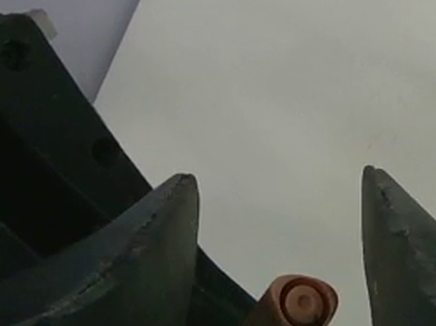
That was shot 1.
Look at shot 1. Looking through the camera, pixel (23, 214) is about 181 millimetres away.
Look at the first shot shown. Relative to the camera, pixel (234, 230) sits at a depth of 499 millimetres.
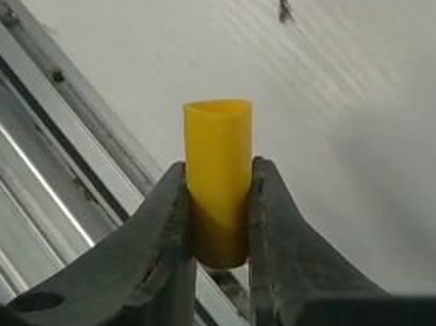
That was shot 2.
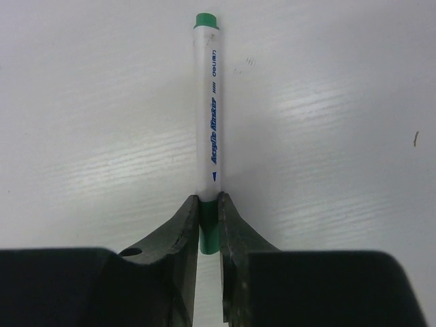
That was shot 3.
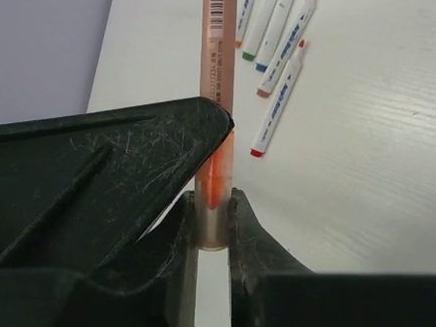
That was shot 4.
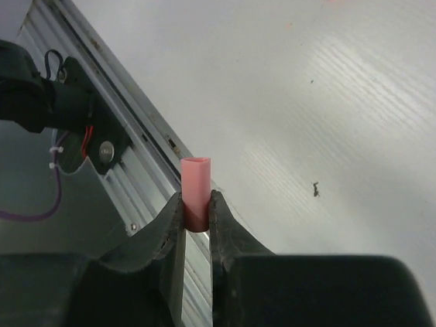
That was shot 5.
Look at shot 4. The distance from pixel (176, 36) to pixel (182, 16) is 26 millimetres.
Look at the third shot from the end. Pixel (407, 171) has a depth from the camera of 132 millimetres.
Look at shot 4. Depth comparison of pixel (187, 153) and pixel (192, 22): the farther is pixel (192, 22).
